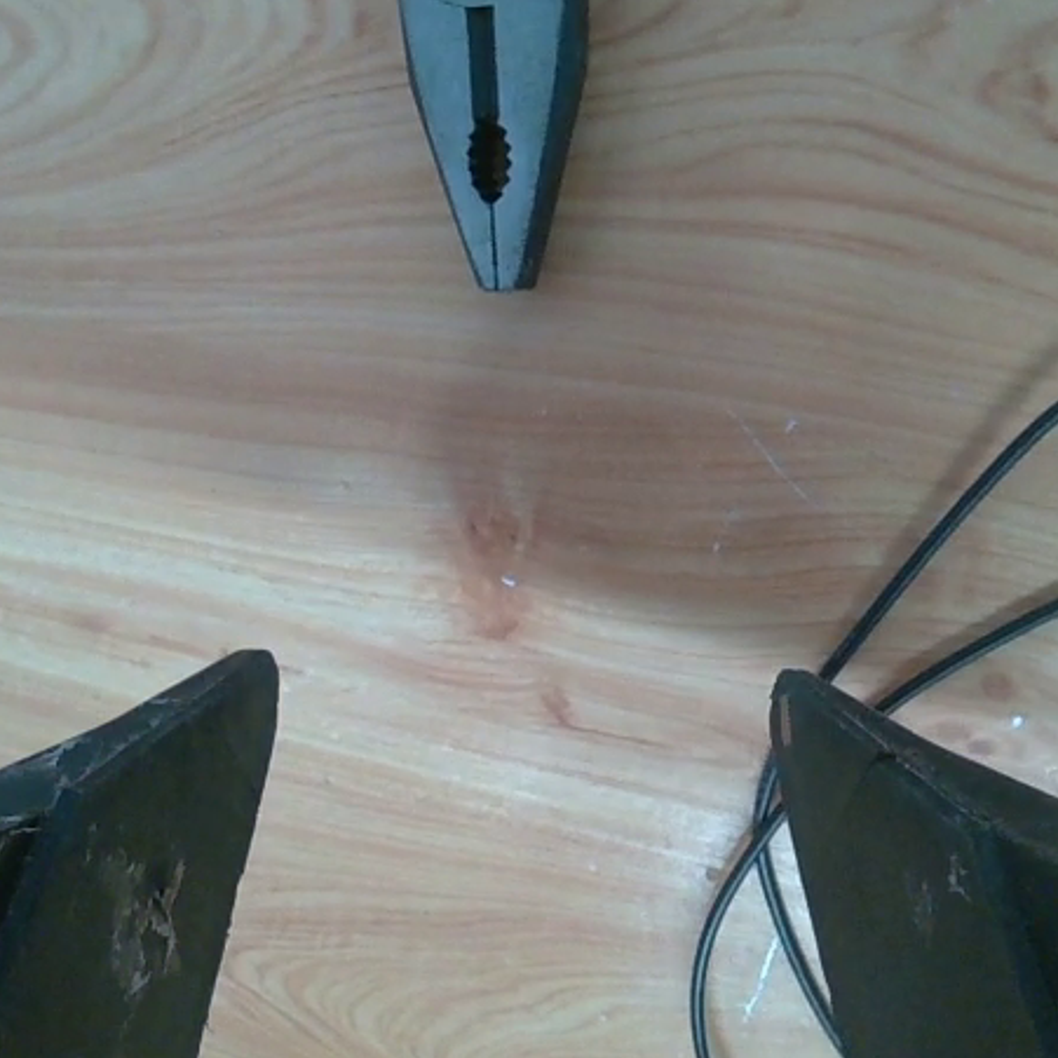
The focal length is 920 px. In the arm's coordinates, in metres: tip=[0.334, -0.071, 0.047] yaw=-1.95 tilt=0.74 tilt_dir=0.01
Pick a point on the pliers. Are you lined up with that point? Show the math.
Pliers: pixel (496, 62)
Where the gripper would land if lowered straight down: (570, 638)
Gap right in the picture ≈ -0.008 m
Gap up in the picture ≈ 0.097 m
Picture right, in the arm's axes = (cos(yaw), sin(yaw)) = (cos(-1.95), sin(-1.95)) = (-0.370, -0.929)
Picture up, in the arm's axes = (-sin(yaw), cos(yaw)) = (0.929, -0.370)
Move = gap right × picture right + gap up × picture up = -0.008 × (-0.370, -0.929) + 0.097 × (0.929, -0.370) = (0.093, -0.028) m
Goal = tip + move = (0.334, -0.071) + (0.093, -0.028) = (0.427, -0.099) m
Length of the move = √(0.093² + (-0.028)²) = 0.097 m
Lined up (within 0.02 m)? 0.097 ≥ 0.02, so no
